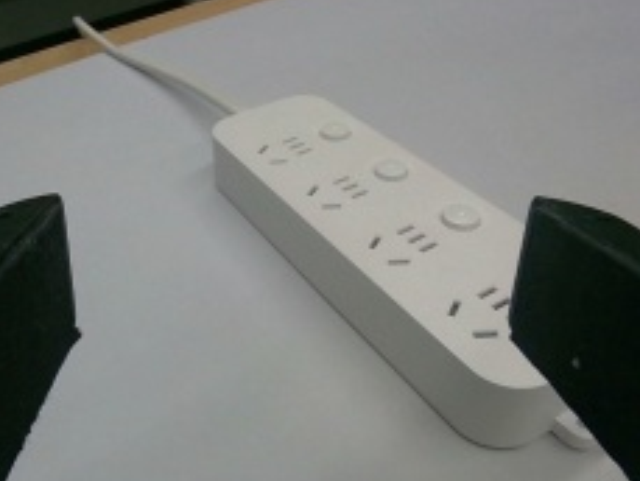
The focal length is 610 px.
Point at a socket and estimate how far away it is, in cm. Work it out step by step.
Position in the image: (398, 241)
Edges: (357, 329), (486, 201)
Apparent size = √((486 − 357)² + (329 − 201)²) = 182 px
Actual size ≈ 7.5 cm
Depth = focal length × actual size / apparent size = 610 × 7.5 / 182 = 25.1 cm
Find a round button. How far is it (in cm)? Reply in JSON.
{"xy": [459, 213], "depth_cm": 23.8}
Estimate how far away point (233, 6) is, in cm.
59.2
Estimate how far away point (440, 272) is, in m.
0.22
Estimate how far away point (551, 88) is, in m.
0.38
